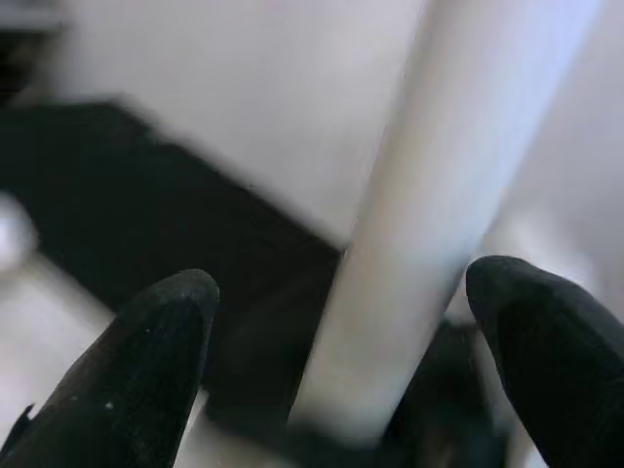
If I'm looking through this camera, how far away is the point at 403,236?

Approx. 9 centimeters.

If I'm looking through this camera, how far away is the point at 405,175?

Approx. 9 centimeters.

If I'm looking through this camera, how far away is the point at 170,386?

Approx. 7 centimeters.

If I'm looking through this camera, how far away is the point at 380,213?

Approx. 9 centimeters.

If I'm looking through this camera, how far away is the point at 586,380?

Approx. 6 centimeters.

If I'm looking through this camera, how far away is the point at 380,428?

Approx. 11 centimeters.

